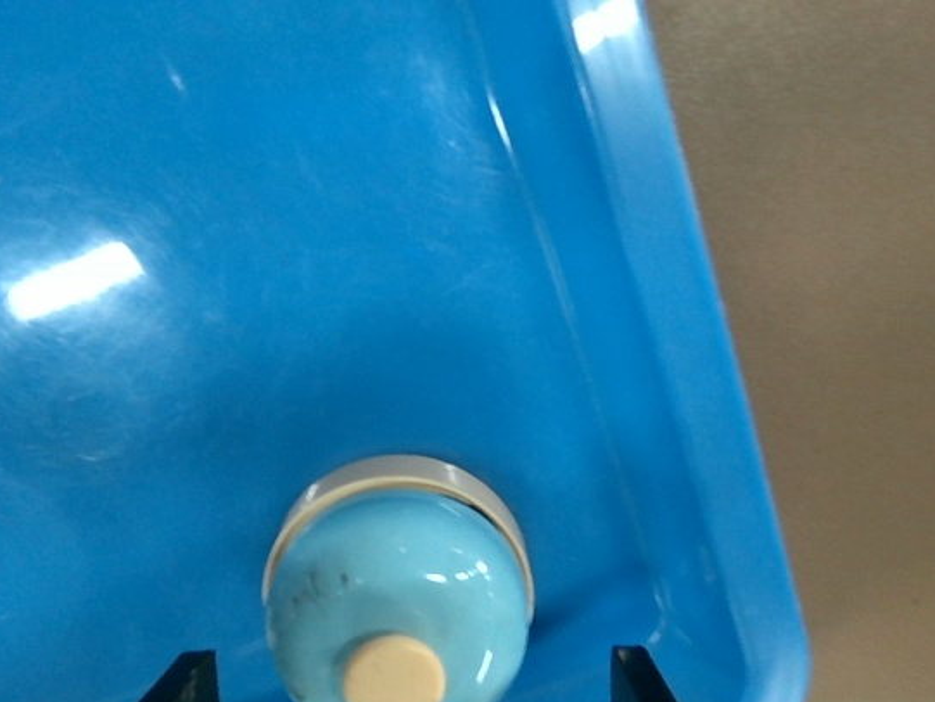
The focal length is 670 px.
- To center the blue bell at (394,597) on the gripper's axis, what sideways and vertical motion is required, in mm? No need to be exact. Answer in JSON. Use signs: + is right and up.
- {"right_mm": -2, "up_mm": 28}
